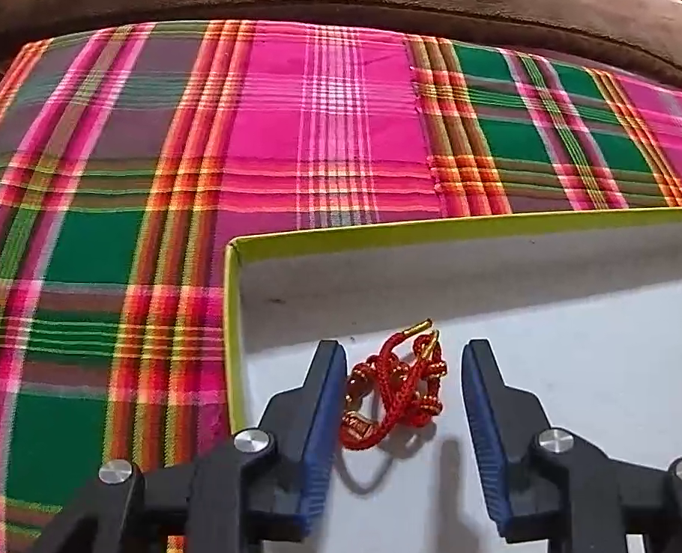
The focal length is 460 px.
The range from the camera to the surface at (387, 132) is 8.5 in.
The surface at (429, 245) is at a depth of 5.9 in.
Measured from the camera, the farther of the surface at (502, 349) and the surface at (358, 191) is the surface at (358, 191).
Along the camera's viewing axis, the surface at (67, 153) is 7.2 in out.
The z-distance from the camera to the surface at (185, 280) is 6.3 in.
The distance separating the surface at (502, 349) and the surface at (358, 191) is roughly 3.5 in.
The distance between the camera and the surface at (198, 355) comes out to 5.7 in.
